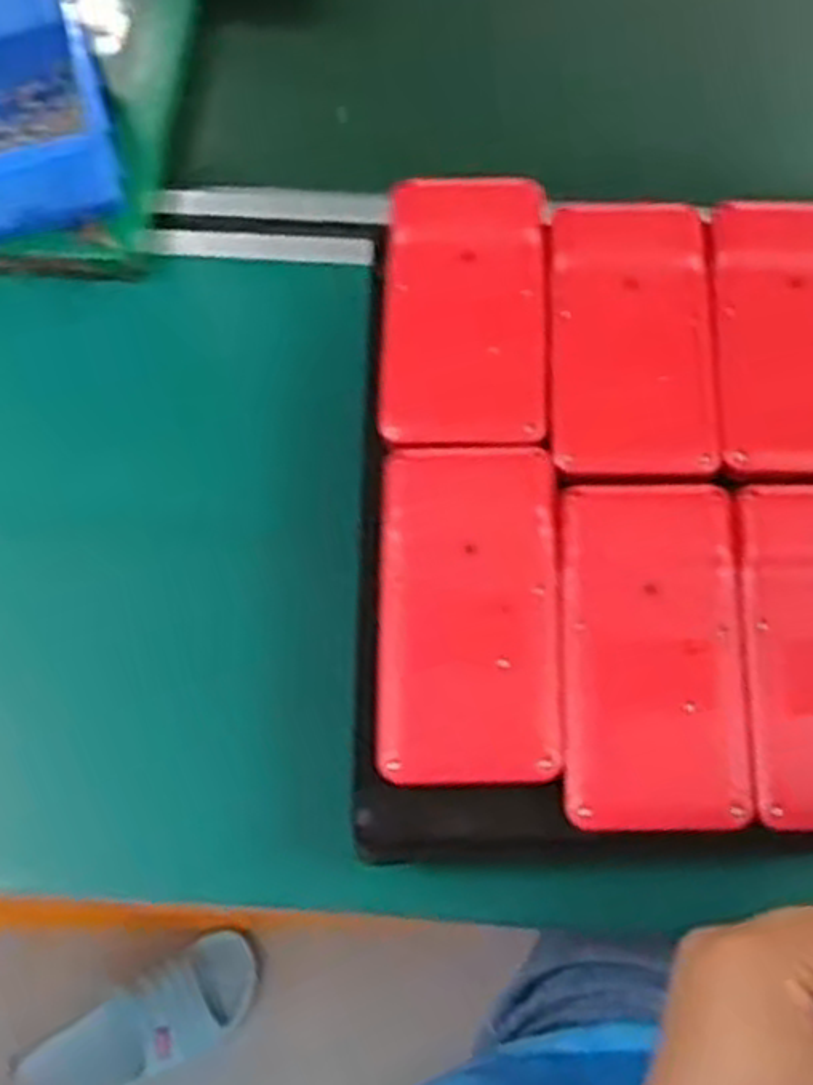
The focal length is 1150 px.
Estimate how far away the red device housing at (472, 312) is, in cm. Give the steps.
Edges: (461, 180), (461, 445)
Physical size ≈ 10.3 cm
Apparent size = 445 - 180 = 265 px
Depth = focal length · physical size / apparent size = 1150 · 10.3 / 265 = 44.7 cm
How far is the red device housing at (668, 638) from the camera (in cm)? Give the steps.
Edges: (654, 485), (660, 831)
Physical size ≈ 11.8 cm
Apparent size = √((660 - 654)² + (831 - 485)²) = 346 px
Depth = focal length · physical size / apparent size = 1150 · 11.8 / 346 = 39.2 cm
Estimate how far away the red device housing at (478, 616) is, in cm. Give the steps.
Edges: (468, 449), (468, 785)
Physical size ≈ 11.7 cm
Apparent size = 785 - 449 = 336 px
Depth = focal length · physical size / apparent size = 1150 · 11.7 / 336 = 40.0 cm
